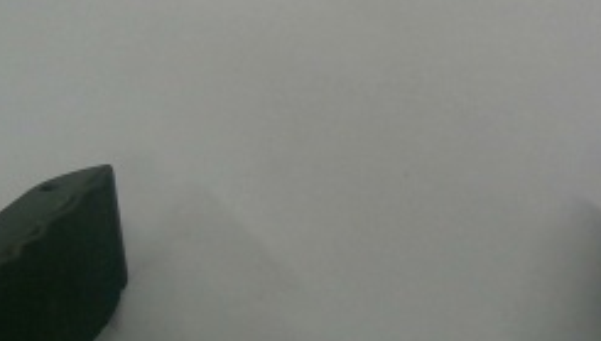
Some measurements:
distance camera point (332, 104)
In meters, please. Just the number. 0.110
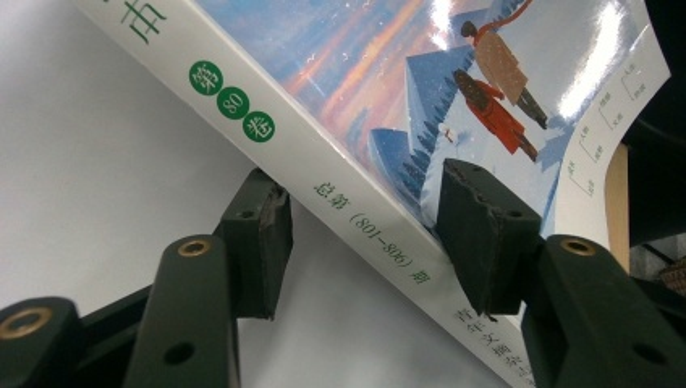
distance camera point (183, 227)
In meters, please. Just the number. 0.119
